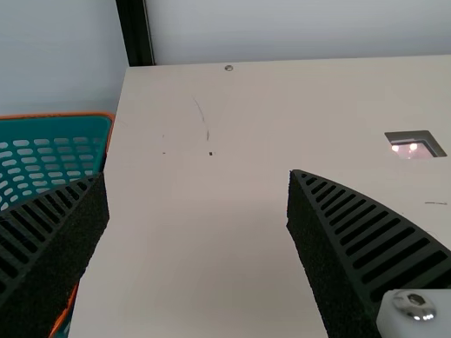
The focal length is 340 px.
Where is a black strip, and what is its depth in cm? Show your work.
Pixel: (135, 35)
Edge pixels: (120, 22), (146, 17)
Size in the image = sqrt((146 - 120)^2 + (22 - 17)^2) = 26 px
Actual size: about 4.1 cm
Depth = focal length * actual size / size in the image = 340 * 4.1 / 26 = 53.6 cm
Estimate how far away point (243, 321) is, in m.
0.28
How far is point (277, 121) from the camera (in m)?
0.46
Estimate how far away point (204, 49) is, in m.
0.59
